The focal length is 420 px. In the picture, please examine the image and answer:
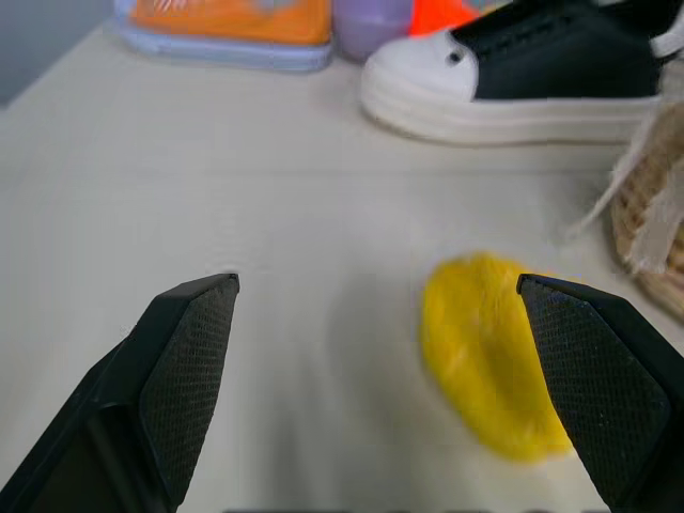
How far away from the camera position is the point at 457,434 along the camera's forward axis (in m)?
0.173

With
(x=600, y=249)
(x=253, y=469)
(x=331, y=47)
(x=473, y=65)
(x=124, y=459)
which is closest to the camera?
(x=124, y=459)

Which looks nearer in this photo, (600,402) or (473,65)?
(600,402)

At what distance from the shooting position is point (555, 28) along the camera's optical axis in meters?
0.316

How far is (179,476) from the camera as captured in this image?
6.9 cm

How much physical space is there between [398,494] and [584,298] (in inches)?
4.44

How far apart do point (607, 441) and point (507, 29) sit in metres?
0.343

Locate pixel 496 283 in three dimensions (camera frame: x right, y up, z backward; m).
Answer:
(0.063, -0.011, -0.172)

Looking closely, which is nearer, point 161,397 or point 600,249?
point 161,397

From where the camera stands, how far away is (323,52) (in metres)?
0.459

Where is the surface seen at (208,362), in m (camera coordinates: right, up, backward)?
(-0.026, -0.021, -0.083)

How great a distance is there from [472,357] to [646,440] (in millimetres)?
100

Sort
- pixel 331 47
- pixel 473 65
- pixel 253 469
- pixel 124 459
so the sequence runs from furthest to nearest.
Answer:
1. pixel 331 47
2. pixel 473 65
3. pixel 253 469
4. pixel 124 459

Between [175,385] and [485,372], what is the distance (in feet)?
0.399

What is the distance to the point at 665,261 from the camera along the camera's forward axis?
21.7cm

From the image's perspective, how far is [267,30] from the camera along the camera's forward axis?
458 millimetres

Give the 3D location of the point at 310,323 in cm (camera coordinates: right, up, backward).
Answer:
(-1.5, -3.2, -20.9)

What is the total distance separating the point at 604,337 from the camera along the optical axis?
71 mm

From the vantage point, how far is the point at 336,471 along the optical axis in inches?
6.27

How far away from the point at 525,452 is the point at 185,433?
0.416ft

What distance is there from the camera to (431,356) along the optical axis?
170 millimetres
